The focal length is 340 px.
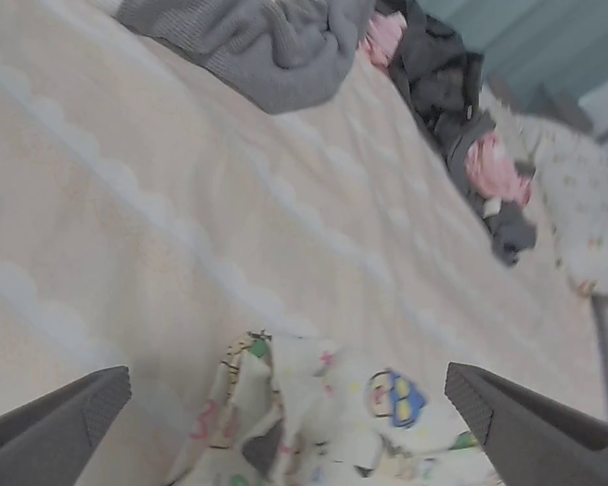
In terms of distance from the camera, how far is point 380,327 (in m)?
0.239

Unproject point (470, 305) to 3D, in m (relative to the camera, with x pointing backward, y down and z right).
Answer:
(-0.335, 0.068, 0.173)

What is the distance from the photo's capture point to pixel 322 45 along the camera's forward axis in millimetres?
284

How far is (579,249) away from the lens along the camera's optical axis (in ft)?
2.111

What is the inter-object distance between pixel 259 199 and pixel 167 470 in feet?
0.518

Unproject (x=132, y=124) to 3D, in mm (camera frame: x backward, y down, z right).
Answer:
(-175, -68, -100)

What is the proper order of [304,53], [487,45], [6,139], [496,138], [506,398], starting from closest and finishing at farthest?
[506,398] → [6,139] → [304,53] → [496,138] → [487,45]

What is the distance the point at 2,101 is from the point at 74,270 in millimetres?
104

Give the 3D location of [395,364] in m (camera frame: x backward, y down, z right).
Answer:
(-0.235, 0.088, 0.065)

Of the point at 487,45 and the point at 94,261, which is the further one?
the point at 487,45

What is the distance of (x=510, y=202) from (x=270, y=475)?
454 millimetres

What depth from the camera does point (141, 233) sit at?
16.2 centimetres

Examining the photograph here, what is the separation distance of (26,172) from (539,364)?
0.569 m

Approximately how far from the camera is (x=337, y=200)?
262 mm

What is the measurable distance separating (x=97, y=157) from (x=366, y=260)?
195mm

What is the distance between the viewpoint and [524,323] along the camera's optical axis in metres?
0.413

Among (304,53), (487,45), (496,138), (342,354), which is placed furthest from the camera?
(487,45)

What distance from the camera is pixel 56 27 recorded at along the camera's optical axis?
0.163 m

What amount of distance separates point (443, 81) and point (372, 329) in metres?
0.357

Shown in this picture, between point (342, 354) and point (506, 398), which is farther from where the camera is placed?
point (342, 354)

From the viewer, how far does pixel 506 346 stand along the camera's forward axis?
354 millimetres

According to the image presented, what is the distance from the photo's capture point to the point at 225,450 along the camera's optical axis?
0.138 metres

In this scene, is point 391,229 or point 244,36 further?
point 391,229
